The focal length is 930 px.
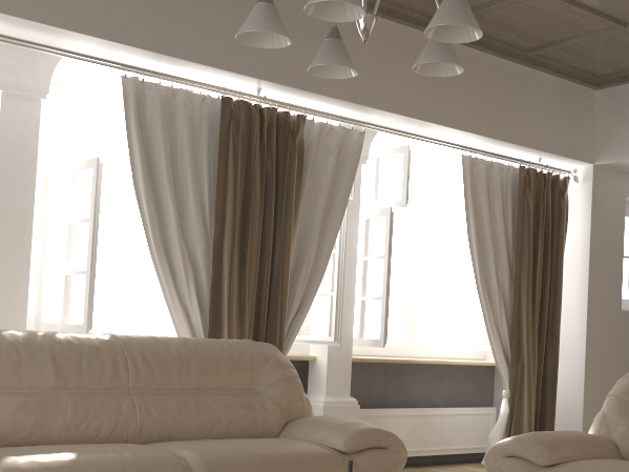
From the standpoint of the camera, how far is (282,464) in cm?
367

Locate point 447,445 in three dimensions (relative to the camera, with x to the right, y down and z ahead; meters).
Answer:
(1.00, 1.57, 6.87)

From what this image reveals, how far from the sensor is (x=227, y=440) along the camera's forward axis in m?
3.86

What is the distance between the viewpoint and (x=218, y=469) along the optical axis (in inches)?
138

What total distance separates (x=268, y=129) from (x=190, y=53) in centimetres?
64

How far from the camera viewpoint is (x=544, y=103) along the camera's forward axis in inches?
256

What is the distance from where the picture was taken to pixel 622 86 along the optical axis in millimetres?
6666

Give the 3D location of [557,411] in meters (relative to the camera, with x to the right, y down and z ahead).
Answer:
(1.82, 1.31, 6.80)

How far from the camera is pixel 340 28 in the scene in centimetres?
548

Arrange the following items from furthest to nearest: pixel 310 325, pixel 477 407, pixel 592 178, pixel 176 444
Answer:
1. pixel 477 407
2. pixel 592 178
3. pixel 310 325
4. pixel 176 444

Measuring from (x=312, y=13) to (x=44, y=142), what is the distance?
3.14 metres

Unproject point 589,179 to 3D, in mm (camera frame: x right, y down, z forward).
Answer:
(2037, -423, 6806)

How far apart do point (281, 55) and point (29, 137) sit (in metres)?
1.40

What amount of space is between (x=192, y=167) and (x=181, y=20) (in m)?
0.75

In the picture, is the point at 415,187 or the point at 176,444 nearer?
the point at 176,444

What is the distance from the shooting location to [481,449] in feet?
23.2

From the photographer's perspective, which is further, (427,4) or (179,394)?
(427,4)

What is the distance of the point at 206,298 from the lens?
5.10 m

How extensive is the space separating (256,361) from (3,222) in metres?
1.51

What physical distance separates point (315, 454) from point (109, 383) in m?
0.91

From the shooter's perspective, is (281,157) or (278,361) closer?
(278,361)

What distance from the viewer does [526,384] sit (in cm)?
630

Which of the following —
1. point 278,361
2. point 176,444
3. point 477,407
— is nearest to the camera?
point 176,444
